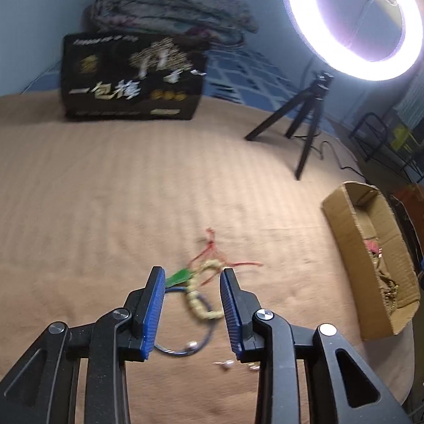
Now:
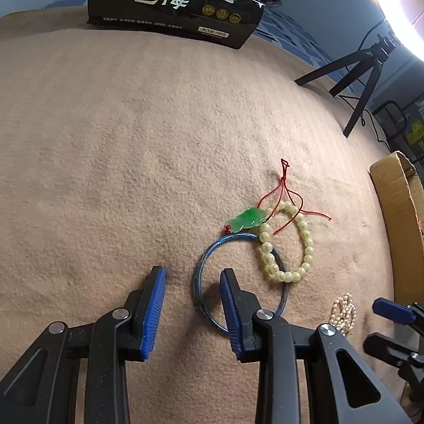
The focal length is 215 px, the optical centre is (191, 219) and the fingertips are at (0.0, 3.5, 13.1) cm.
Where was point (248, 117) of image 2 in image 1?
[187, 195]
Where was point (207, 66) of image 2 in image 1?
[157, 151]
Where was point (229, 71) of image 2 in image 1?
[176, 151]
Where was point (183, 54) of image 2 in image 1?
[138, 142]
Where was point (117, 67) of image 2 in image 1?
[88, 165]
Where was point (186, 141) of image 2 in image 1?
[136, 226]
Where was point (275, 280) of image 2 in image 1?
[201, 317]
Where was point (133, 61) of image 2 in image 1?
[99, 157]
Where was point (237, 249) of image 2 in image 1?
[170, 298]
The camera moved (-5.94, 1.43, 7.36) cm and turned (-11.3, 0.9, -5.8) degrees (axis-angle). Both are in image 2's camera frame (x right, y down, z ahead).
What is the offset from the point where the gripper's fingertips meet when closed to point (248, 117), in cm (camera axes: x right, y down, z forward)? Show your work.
Same point in image 1: (187, 195)
Lens distortion: too large to triangulate
Estimated depth ≈ 18.8 cm
Right of the camera ≈ 5.6 cm
Down from the camera ≈ -9.9 cm
Offset = (right, down, depth) - fingertips = (5.6, -9.9, 18.8) - (0.0, 3.5, 13.1) = (5.6, -13.4, 5.7) cm
Between the fingers? no
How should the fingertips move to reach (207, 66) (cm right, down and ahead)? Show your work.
Same point in image 1: (157, 151)
Lens distortion: too large to triangulate
Estimated depth ≈ 20.3 cm
Right of the camera ≈ 1.9 cm
Down from the camera ≈ -17.7 cm
Offset = (right, down, depth) - fingertips = (1.9, -17.7, 20.3) - (0.0, 3.5, 13.1) = (1.9, -21.2, 7.2) cm
Between the fingers? no
